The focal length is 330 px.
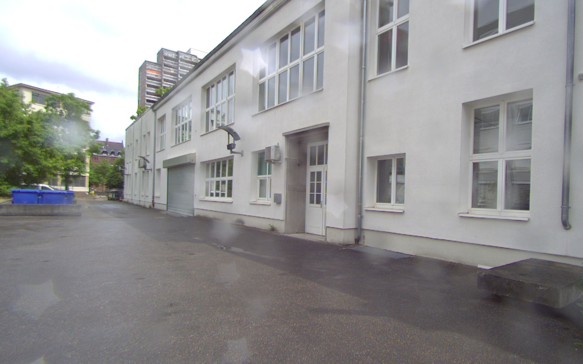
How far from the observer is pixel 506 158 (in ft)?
22.8

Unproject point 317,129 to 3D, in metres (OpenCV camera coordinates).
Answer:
(0.82, -1.62, 10.81)

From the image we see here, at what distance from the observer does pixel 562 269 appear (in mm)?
5659

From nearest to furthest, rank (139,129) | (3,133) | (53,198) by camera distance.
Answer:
(53,198)
(3,133)
(139,129)

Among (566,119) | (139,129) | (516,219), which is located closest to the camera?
(566,119)

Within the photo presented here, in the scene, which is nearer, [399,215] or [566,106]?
[566,106]

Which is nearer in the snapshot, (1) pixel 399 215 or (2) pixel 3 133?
(1) pixel 399 215

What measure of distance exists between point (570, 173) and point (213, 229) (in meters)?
10.6

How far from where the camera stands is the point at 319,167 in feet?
38.9

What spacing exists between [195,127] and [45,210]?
866 centimetres

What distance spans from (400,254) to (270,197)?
19.1 ft

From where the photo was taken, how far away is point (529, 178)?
6260 mm

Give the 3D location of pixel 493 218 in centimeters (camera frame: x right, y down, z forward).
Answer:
(412, 71, 676)

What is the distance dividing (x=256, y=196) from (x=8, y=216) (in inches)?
428

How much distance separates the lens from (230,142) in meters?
14.7

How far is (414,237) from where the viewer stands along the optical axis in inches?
327

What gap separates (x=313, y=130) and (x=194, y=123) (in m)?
11.7

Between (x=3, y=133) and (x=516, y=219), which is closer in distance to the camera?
(x=516, y=219)

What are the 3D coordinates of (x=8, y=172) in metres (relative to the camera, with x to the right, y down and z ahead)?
(-20.81, -0.67, 24.85)

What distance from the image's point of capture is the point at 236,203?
1542cm

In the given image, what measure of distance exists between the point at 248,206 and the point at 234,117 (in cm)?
429

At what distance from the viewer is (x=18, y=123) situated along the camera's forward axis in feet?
69.7

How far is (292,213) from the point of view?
12274 millimetres
